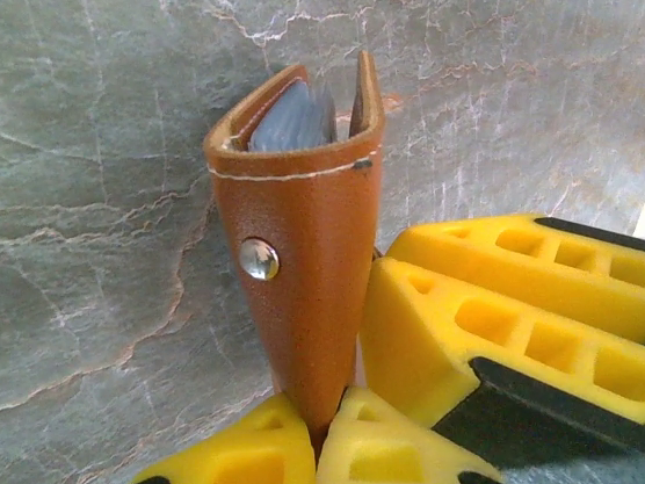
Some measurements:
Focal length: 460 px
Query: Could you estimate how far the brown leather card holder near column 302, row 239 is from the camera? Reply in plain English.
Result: 6.7 centimeters or so.
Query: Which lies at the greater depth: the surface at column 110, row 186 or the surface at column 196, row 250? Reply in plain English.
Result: Looks like the surface at column 196, row 250.
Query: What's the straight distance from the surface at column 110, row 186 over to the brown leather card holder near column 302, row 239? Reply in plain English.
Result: 5.5 centimeters
